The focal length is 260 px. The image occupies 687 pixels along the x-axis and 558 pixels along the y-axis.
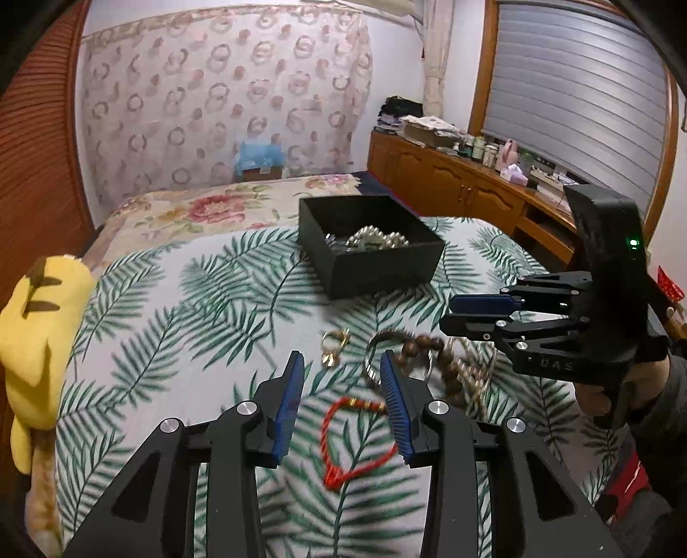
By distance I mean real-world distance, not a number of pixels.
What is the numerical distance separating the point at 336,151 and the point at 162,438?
7.544 feet

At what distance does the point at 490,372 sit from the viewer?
0.679 feet

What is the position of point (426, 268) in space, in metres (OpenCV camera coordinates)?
(0.091, -0.026, 0.277)

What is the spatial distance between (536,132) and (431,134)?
30.06 inches

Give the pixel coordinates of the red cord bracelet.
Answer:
(352, 442)

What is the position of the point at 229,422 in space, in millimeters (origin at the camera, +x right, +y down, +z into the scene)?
(-35, 40, 69)

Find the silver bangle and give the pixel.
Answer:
(378, 365)

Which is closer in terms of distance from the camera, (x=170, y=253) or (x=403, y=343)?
(x=403, y=343)

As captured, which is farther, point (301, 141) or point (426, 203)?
point (301, 141)

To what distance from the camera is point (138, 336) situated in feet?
0.631

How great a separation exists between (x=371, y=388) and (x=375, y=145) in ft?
7.657

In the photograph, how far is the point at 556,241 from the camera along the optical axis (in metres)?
0.945

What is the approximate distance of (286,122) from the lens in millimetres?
1714

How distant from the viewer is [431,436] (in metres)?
0.068

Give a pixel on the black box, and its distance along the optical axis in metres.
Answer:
(373, 253), 0.233 metres

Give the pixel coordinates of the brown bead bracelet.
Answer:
[433,365]

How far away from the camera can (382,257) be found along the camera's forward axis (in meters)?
0.241

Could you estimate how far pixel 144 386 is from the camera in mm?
159

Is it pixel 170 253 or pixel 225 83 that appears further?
pixel 225 83

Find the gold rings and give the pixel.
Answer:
(332, 345)

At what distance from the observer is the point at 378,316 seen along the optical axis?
25.1 centimetres

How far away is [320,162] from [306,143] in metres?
0.217
